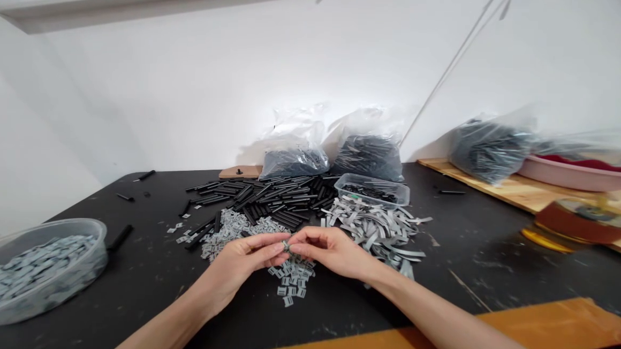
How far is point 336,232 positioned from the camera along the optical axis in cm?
26.2

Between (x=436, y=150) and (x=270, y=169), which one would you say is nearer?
(x=270, y=169)

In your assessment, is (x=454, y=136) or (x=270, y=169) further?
(x=454, y=136)

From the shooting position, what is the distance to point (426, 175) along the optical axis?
70.4 cm

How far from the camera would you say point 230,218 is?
371 millimetres

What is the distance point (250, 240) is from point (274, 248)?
0.04 meters

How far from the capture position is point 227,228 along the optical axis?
0.34 m

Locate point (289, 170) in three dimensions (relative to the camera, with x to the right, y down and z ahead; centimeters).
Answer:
(-7.0, -1.8, 53.9)

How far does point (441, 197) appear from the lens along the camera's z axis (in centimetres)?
54.5

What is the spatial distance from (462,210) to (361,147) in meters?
0.34

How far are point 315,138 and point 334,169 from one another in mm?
177

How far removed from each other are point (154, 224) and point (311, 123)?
0.50 meters

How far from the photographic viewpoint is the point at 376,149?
486 mm

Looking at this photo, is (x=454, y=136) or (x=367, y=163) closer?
(x=367, y=163)

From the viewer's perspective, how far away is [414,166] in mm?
791

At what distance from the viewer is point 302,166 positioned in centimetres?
53.7

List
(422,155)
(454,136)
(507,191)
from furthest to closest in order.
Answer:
1. (422,155)
2. (454,136)
3. (507,191)

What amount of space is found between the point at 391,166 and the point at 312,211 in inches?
12.02

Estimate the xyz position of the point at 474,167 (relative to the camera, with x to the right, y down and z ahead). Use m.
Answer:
(0.555, -0.033, 0.636)

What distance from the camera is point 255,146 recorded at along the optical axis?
598 millimetres

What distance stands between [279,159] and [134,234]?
0.41 metres

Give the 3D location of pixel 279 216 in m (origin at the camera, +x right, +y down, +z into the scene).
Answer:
(-0.075, 0.129, 0.394)

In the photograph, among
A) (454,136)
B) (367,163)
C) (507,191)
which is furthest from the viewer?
(454,136)
